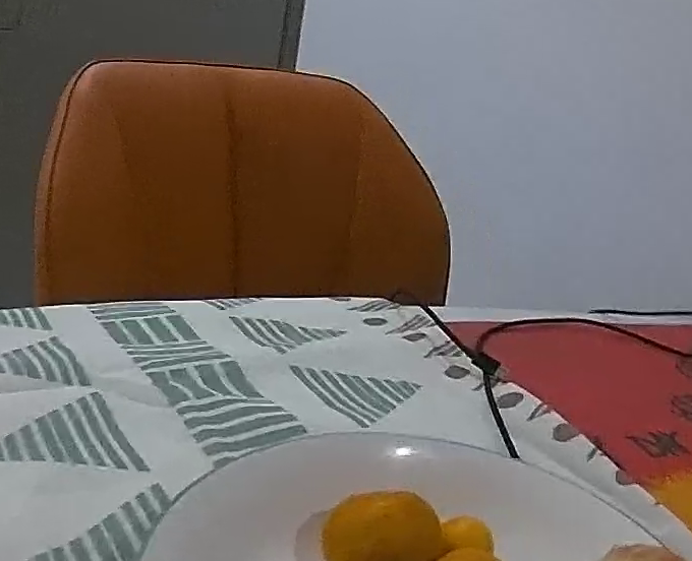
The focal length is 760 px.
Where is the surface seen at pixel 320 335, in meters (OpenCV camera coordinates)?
(-0.017, 0.037, 0.501)

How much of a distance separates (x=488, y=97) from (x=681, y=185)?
1.340ft

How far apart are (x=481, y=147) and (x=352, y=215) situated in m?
0.488

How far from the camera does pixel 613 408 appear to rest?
0.501m

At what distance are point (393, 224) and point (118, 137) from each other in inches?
12.71

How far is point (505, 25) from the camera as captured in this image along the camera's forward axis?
3.909 ft

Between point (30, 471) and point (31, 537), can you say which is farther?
point (30, 471)

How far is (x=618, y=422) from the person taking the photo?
18.86 inches

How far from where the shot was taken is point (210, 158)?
78.2 cm

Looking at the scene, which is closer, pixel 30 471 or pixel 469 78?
pixel 30 471

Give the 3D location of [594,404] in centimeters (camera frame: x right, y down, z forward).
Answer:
(17.3, 8.0, 49.9)

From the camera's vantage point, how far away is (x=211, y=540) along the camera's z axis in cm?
23.9

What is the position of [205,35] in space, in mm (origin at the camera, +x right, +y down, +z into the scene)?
(-303, -572, 1653)

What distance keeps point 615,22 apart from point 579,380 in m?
0.682

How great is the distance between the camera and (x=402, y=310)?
57.5 cm

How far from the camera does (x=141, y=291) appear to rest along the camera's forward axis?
2.267ft

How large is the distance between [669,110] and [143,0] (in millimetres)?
1123

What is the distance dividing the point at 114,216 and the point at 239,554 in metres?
0.483

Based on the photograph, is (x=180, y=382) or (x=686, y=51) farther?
(x=686, y=51)

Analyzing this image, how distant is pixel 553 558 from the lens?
0.280 meters

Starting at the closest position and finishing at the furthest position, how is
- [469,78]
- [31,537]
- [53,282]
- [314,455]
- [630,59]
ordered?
[31,537] < [314,455] < [53,282] < [630,59] < [469,78]

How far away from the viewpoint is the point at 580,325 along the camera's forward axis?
65.8 cm

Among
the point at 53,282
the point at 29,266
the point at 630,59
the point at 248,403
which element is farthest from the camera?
the point at 29,266
